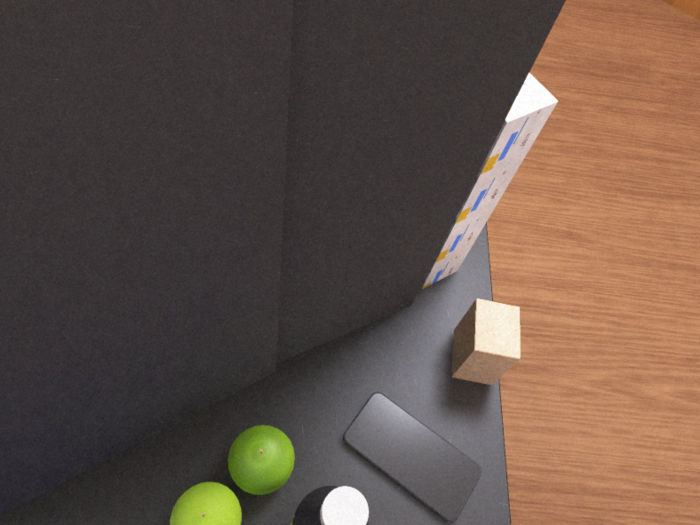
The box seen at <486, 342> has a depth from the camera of 23.3 inches.
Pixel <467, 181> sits 19.1 inches from the camera.
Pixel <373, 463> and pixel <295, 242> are 11.3 inches apart.
